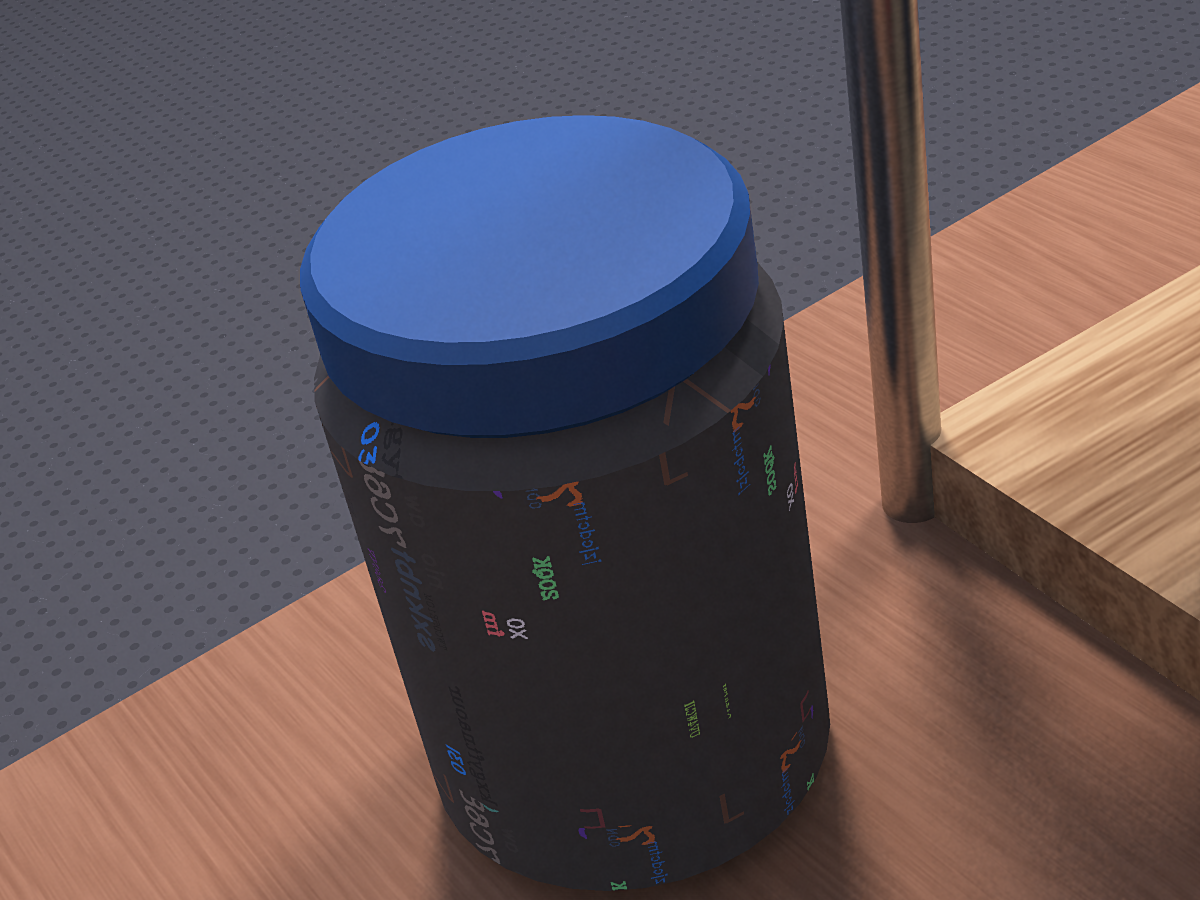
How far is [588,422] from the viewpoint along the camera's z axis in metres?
0.229

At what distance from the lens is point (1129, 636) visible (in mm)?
306

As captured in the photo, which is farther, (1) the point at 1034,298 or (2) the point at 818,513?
(1) the point at 1034,298

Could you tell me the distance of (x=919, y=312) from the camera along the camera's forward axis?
315 millimetres

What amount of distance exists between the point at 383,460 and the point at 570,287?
3.5 cm

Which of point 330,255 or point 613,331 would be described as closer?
point 613,331

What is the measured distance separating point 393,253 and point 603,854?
0.319 feet

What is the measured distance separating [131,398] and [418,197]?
1.382 metres

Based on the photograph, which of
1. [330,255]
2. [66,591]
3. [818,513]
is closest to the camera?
[330,255]

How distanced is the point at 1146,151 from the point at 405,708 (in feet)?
0.767

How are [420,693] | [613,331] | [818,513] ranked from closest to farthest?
[613,331], [420,693], [818,513]

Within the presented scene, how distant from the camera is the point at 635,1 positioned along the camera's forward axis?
2076 millimetres

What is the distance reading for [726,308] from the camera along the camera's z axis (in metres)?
0.233

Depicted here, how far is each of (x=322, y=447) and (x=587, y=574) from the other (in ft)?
4.126

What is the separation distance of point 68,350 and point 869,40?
1478 mm

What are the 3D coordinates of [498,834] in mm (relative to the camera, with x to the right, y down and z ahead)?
(-16, 60, 279)

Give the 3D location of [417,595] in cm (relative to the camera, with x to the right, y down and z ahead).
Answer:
(-2.5, 2.0, 25.1)

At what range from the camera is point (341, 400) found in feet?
0.808

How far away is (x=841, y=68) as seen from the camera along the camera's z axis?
1861 millimetres

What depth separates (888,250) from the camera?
12.08 inches

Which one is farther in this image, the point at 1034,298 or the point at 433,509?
the point at 1034,298

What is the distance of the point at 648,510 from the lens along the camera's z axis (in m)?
0.235

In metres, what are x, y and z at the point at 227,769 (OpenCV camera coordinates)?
(-0.066, 0.057, 0.320)
